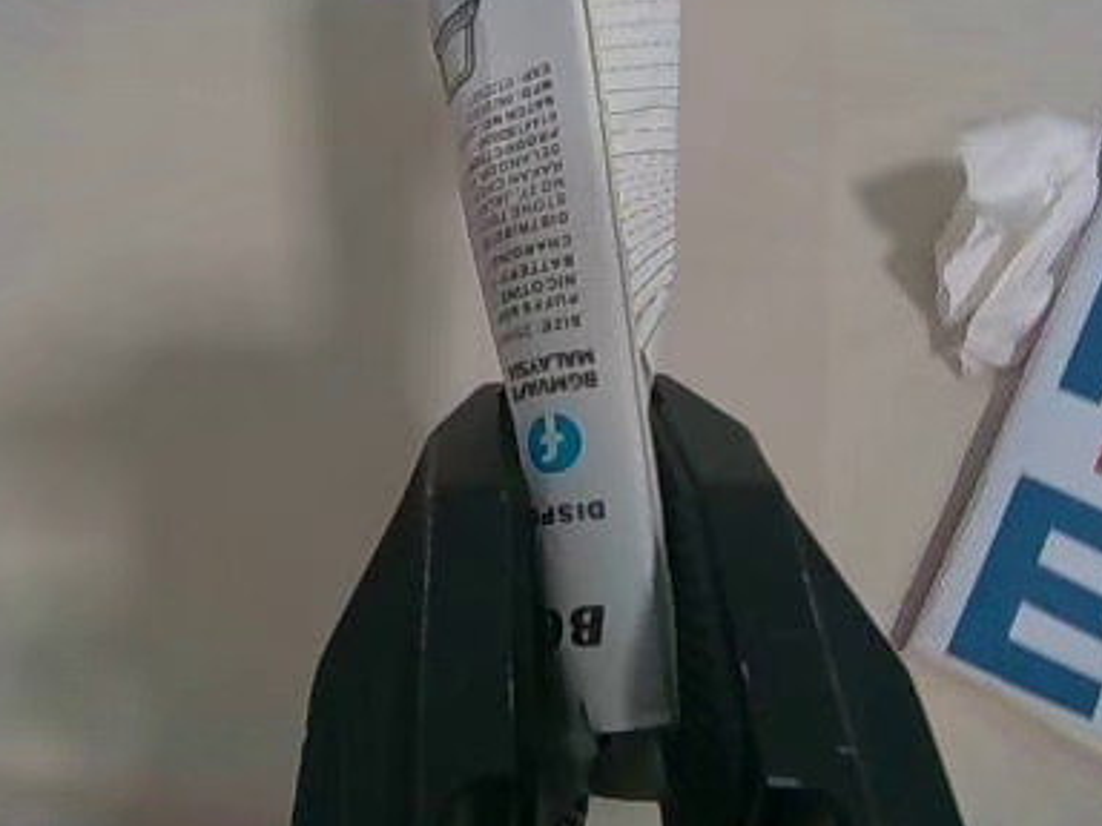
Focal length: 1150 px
Q1. Determine whether the crumpled white tissue at (1017, 230) or the flat white tube at (552, 27) is closer to the camera. Use a full sentence.
A1. Between the crumpled white tissue at (1017, 230) and the flat white tube at (552, 27), the one more in the foreground is the flat white tube.

Q2. Estimate the true distance between the crumpled white tissue at (1017, 230) and the flat white tube at (552, 27). Use a full sentence.
A2. The crumpled white tissue at (1017, 230) and the flat white tube at (552, 27) are 0.181m apart.

Q3. The crumpled white tissue at (1017, 230) — real length? Use a full sentence.
A3. The longest measurement of the crumpled white tissue at (1017, 230) is around 0.053m.

Q4. would the crumpled white tissue at (1017, 230) be more than 0.01m across
A4. Yes.

